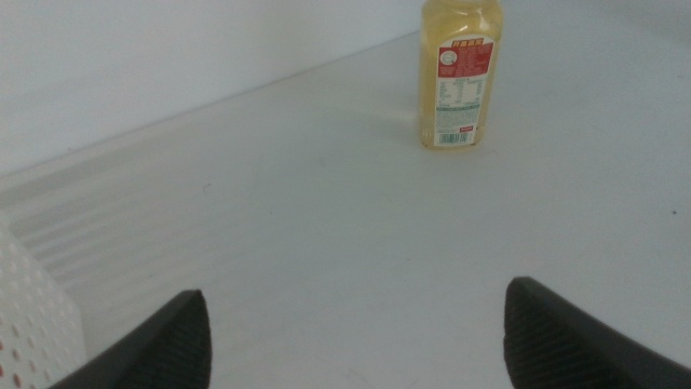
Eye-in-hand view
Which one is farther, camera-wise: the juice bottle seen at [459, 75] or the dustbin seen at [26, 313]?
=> juice bottle
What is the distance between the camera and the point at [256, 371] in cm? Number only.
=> 35.1
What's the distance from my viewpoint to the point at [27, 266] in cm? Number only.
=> 32.6
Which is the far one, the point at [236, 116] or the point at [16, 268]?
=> point at [236, 116]
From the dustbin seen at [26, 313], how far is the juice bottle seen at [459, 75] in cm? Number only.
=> 34.1
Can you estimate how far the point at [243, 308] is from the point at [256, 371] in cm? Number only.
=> 5.3
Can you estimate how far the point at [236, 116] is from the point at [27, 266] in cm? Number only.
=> 27.4
